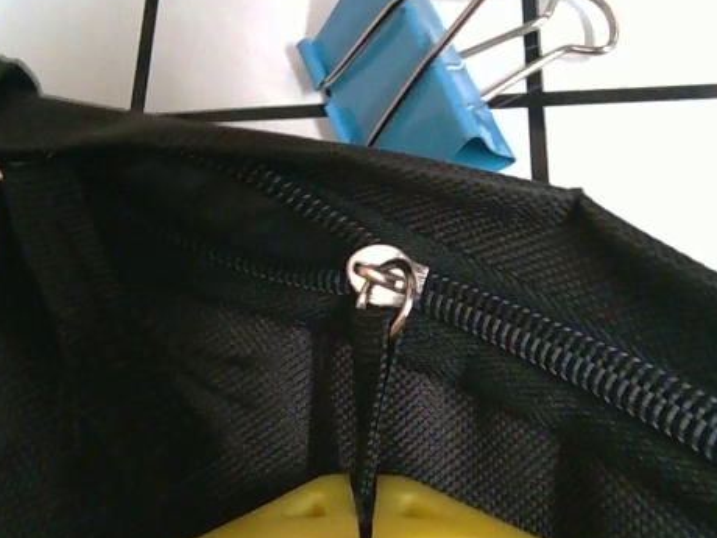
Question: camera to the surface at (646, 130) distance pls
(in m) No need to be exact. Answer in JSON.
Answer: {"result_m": 0.14}

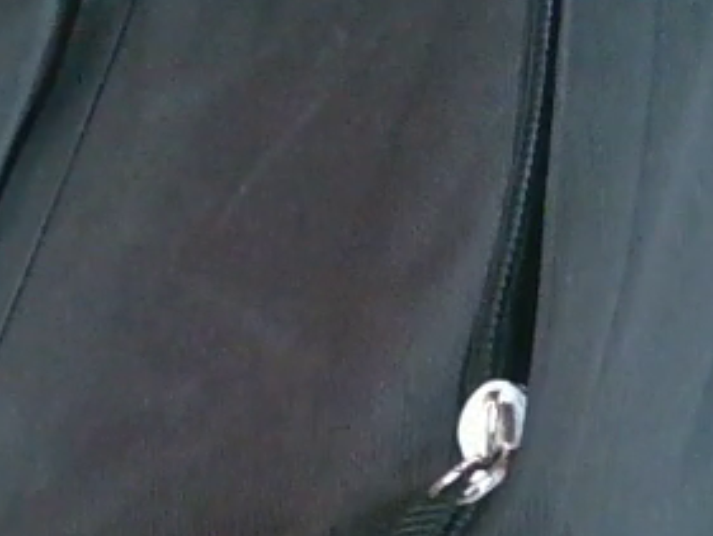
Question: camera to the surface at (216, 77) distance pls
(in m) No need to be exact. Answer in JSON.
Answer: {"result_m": 0.25}

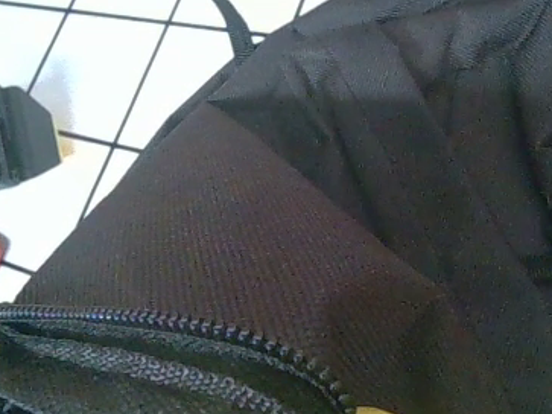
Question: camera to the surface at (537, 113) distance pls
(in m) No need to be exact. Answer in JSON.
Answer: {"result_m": 0.31}

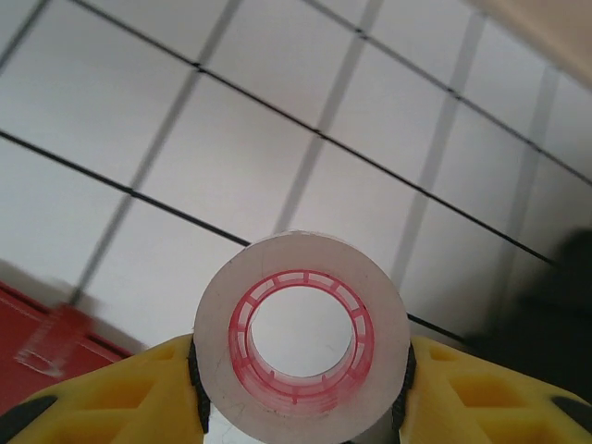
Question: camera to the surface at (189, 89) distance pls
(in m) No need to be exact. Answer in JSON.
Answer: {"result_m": 0.25}

